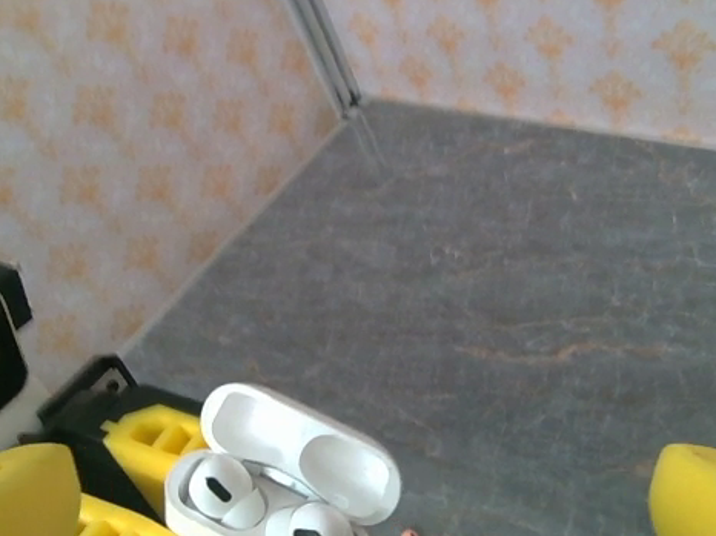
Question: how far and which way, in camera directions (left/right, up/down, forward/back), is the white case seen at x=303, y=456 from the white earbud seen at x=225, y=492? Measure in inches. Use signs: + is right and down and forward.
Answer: [+0.8, -0.2, +0.4]

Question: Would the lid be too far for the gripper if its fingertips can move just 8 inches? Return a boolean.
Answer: false

